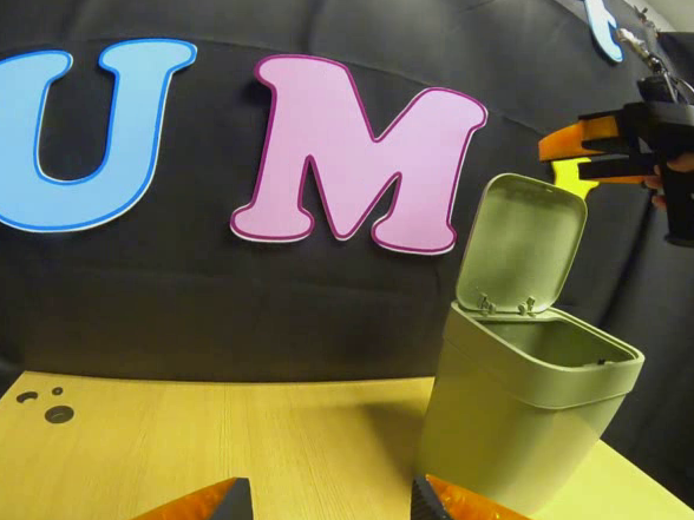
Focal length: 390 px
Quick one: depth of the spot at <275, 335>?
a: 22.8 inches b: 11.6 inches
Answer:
a
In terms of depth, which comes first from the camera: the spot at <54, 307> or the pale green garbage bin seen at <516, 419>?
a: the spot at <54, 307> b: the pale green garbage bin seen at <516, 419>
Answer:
b
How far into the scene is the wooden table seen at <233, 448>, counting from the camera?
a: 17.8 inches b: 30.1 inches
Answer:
a
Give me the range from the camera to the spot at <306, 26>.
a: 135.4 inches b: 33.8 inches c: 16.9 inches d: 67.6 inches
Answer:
c
